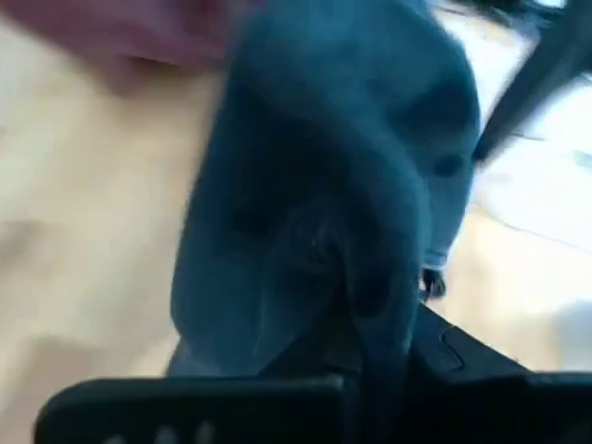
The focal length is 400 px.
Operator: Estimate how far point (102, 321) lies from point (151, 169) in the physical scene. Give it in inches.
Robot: About 4.5in
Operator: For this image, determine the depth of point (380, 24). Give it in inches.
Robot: About 4.5in
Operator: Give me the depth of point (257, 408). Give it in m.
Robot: About 0.035m
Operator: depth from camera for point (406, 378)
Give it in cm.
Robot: About 6.7cm
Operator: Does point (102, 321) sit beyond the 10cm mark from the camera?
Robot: Yes
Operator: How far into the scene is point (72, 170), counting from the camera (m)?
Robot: About 0.293m
